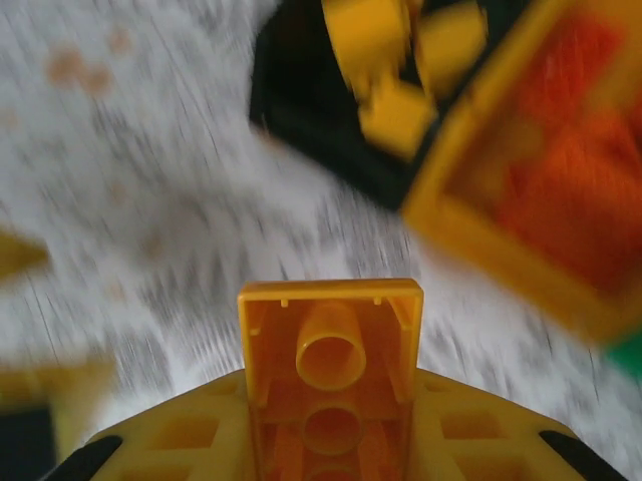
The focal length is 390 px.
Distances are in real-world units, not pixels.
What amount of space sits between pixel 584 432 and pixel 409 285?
21.8 cm

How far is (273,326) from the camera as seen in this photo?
0.07 meters

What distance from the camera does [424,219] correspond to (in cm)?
21.4

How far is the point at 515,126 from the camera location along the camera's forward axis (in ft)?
0.79

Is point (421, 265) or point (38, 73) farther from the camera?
point (38, 73)

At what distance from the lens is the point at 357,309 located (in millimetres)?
75

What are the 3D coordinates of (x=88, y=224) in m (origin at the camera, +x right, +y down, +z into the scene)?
(-0.185, -0.012, 0.305)

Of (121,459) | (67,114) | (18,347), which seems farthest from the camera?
(67,114)

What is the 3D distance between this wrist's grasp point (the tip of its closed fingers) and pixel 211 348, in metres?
0.19

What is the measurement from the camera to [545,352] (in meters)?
0.23

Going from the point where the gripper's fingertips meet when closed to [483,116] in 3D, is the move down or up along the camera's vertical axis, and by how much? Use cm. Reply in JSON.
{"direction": "up", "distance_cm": 9.4}

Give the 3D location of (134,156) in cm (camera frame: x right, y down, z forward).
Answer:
(-15.0, -6.6, 30.9)

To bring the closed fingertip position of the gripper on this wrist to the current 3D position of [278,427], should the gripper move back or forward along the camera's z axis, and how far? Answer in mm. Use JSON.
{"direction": "back", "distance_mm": 22}

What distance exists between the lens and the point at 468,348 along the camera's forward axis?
23.5 centimetres

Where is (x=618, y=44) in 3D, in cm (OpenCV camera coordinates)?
(17.4, -11.5, 22.8)

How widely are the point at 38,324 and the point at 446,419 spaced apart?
13.12 inches

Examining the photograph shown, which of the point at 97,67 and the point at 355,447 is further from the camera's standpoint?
the point at 97,67

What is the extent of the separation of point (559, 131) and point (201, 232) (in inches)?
9.53

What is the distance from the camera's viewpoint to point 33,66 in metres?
0.35

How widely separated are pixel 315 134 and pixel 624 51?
0.19 m

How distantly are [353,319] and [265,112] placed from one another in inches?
7.95

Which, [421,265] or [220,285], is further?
[220,285]

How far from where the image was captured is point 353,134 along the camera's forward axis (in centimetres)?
27.1

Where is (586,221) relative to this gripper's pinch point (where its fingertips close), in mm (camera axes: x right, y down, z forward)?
(127, -45, 96)

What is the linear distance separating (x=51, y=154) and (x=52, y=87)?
0.211ft

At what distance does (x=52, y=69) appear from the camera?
1.126 ft

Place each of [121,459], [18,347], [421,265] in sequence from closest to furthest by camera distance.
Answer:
[121,459] → [421,265] → [18,347]
